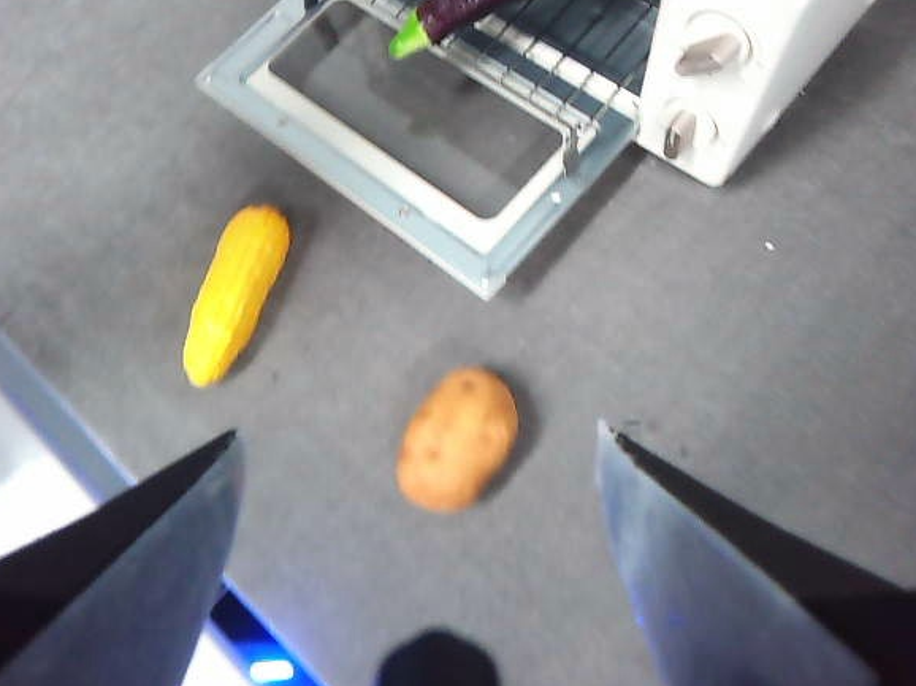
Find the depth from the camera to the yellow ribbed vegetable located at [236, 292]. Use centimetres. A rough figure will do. 49 centimetres
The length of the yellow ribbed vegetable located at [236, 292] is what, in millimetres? 136 millimetres
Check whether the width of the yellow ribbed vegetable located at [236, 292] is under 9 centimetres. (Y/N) Y
